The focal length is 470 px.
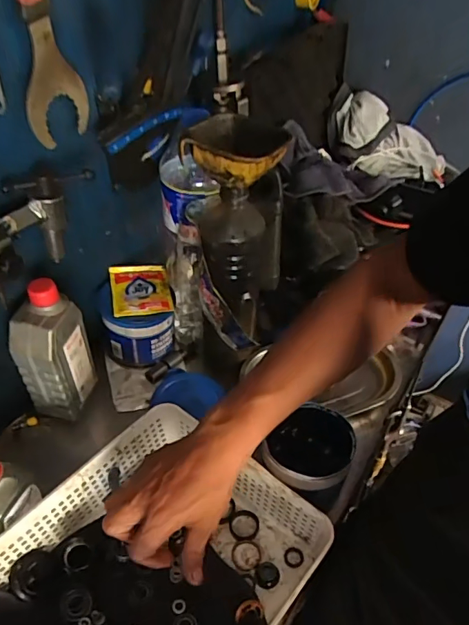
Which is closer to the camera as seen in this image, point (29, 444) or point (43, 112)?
point (43, 112)

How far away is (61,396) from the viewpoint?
560mm

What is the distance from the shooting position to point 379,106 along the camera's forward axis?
0.97 meters

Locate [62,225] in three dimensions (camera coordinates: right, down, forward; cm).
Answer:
(-19.0, -8.6, 54.4)

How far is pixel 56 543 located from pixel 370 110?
90.5 centimetres

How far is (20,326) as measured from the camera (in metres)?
0.51

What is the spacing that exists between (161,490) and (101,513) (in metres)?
0.15

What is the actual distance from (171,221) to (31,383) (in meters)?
0.26

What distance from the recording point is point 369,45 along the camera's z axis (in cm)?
94.9

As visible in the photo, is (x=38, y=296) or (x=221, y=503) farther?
(x=38, y=296)

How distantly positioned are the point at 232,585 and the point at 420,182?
786 millimetres

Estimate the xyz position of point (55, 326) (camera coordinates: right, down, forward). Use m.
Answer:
(-0.198, 0.024, 0.521)

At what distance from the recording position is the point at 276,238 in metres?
0.76

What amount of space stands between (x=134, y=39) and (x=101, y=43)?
36 mm

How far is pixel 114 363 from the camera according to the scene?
679mm

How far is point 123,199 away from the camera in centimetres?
66.2

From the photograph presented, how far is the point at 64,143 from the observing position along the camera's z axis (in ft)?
1.76

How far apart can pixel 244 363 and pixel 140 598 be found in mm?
338

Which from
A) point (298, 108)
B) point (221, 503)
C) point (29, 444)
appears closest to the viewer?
point (221, 503)

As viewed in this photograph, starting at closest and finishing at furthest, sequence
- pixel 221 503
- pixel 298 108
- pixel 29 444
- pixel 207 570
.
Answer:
pixel 221 503, pixel 207 570, pixel 29 444, pixel 298 108

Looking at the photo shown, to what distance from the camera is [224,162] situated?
47.9cm

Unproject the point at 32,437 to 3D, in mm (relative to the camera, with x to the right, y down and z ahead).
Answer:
(-263, 168, 584)

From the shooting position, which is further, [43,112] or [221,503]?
[43,112]
